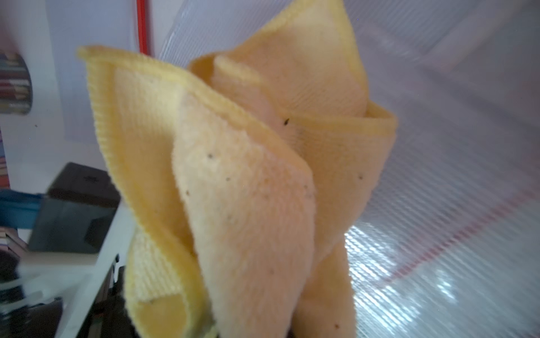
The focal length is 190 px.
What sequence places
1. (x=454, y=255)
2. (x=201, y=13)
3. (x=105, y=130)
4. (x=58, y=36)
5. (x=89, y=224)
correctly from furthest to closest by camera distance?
(x=58, y=36)
(x=201, y=13)
(x=454, y=255)
(x=89, y=224)
(x=105, y=130)

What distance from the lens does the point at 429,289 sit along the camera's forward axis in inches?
4.86

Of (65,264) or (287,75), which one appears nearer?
(287,75)

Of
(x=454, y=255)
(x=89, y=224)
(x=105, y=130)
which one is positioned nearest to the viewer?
(x=105, y=130)

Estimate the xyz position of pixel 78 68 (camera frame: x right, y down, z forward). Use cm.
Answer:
(-22.7, -11.6, 23.2)

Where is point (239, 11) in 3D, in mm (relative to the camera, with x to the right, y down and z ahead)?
(-18, -113, 144)

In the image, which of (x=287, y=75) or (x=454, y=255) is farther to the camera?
(x=454, y=255)

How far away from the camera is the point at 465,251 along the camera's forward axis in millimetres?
114

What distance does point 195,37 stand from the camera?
163 millimetres

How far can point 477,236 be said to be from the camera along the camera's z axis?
0.363ft

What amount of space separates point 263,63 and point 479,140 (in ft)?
0.417

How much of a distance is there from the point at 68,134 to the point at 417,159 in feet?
1.291

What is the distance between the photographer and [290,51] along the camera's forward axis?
0.070 metres

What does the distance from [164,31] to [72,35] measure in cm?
15.2

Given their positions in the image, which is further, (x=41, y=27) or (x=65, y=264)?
(x=41, y=27)

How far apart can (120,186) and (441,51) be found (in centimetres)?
16.5

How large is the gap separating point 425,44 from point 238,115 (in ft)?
0.411

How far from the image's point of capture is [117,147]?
58mm

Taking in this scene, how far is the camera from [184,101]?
0.052 m

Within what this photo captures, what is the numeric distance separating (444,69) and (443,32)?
0.018 m

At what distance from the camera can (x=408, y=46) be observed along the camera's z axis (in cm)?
11.1

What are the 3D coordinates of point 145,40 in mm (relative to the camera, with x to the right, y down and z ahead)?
(-115, -117, 185)

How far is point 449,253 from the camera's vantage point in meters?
0.117
